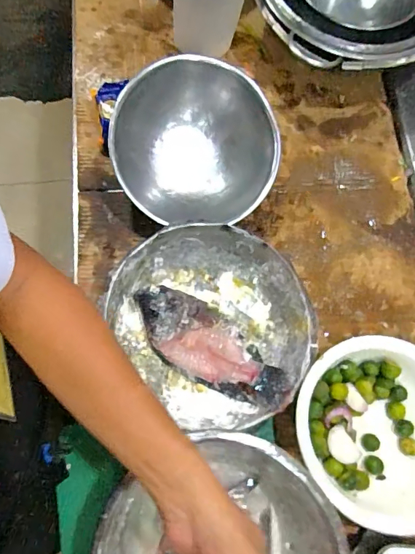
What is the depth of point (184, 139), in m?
0.58
